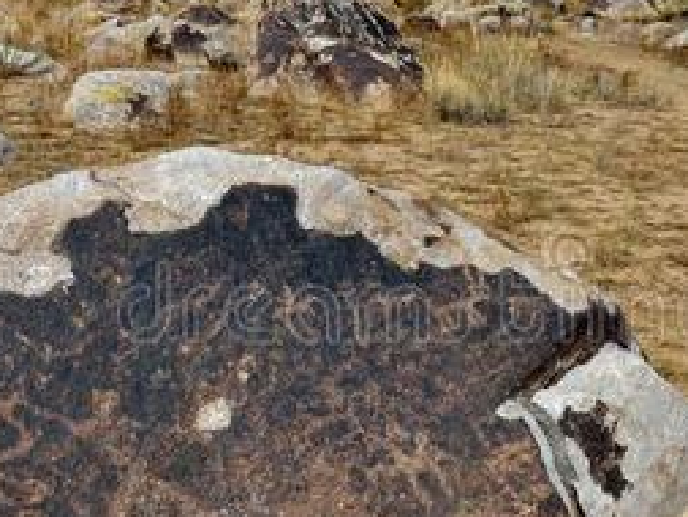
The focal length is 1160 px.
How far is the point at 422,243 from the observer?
4.53m

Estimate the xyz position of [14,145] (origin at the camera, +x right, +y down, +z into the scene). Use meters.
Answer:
(-2.57, -0.88, 9.33)

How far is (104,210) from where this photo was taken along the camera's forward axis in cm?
429

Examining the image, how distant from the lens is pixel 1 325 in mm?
3956

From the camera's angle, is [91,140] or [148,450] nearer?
[148,450]

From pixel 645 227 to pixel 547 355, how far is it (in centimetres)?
377

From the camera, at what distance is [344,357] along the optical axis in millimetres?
4144

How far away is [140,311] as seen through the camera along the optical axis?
160 inches

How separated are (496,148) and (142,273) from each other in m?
6.33

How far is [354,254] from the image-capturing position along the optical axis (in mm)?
4395

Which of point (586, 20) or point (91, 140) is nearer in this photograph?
point (91, 140)

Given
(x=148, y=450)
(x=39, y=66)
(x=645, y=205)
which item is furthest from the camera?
(x=39, y=66)

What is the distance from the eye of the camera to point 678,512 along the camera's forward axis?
4398 mm

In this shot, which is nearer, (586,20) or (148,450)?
(148,450)

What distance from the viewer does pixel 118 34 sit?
47.3ft

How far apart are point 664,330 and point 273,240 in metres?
2.68

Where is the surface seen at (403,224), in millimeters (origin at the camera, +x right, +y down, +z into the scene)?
(238, -134, 4574)

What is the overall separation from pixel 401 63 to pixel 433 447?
881cm

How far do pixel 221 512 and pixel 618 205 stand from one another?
17.5 feet

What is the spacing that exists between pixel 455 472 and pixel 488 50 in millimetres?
10782

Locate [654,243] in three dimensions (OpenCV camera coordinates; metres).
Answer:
(2.03, -0.10, 7.49)

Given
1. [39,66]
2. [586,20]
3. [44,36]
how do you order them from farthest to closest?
1. [586,20]
2. [44,36]
3. [39,66]

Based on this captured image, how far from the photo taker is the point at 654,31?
19249mm
